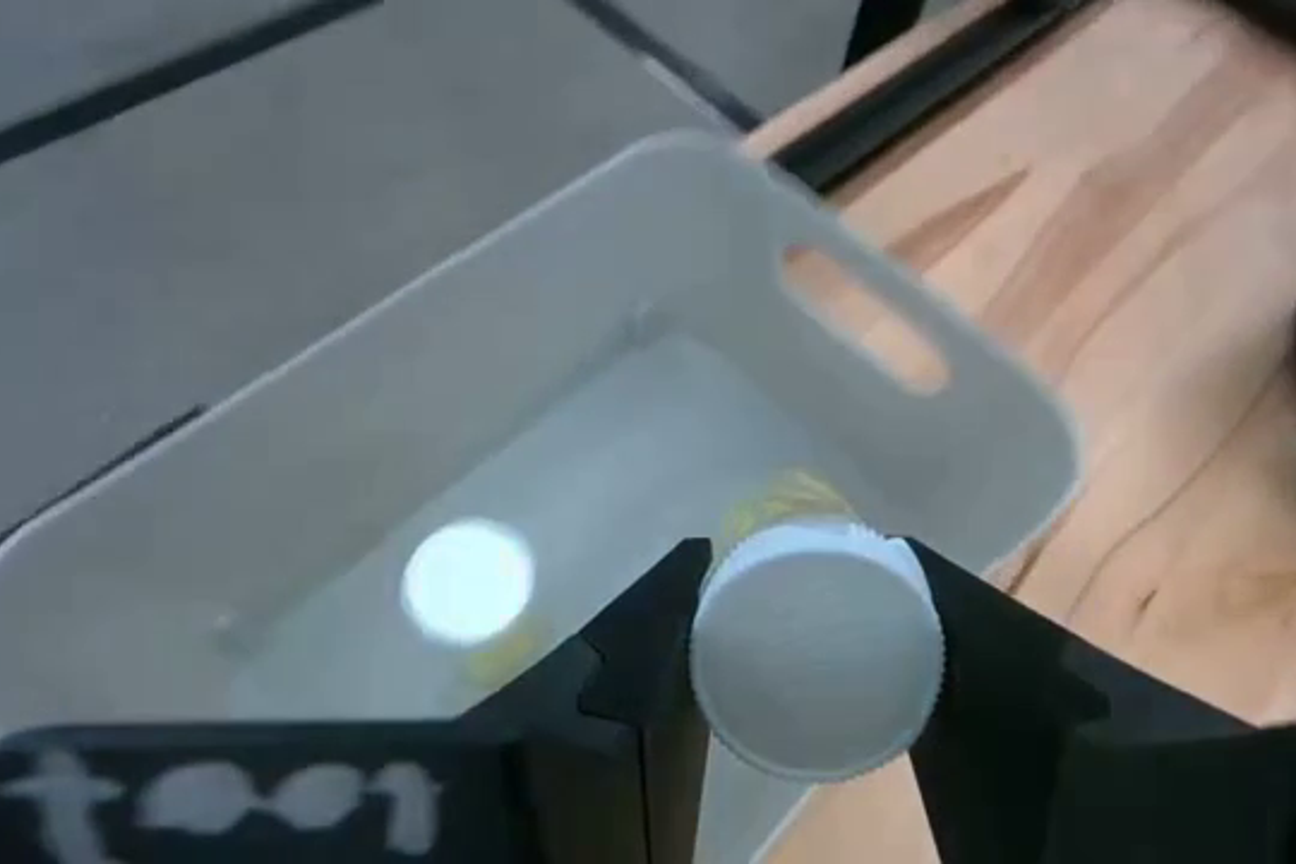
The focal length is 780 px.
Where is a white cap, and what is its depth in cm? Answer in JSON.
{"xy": [817, 632], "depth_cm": 7.5}
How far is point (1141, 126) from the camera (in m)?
0.368
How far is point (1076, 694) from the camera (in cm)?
6.3
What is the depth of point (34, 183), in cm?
120.9
